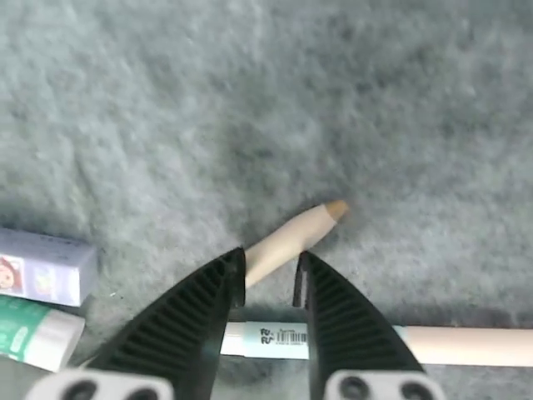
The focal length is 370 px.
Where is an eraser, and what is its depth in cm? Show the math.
Pixel: (42, 267)
Opposite edges: (40, 300), (51, 237)
Apparent span = √((51 − 40)² + (300 − 237)²) = 64 px
True span ≈ 2.1 cm
Distance from the camera = focal length × true span ÷ apparent span = 370 × 2.1 ÷ 64 = 12.1 cm
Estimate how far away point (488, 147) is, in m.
0.113
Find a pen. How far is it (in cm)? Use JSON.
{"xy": [283, 336], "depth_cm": 13.7}
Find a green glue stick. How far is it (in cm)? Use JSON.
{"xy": [33, 334], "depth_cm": 13.1}
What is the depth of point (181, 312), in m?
0.098
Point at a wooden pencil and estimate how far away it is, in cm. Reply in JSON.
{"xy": [304, 227], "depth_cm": 12.0}
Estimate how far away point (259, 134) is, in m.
0.113
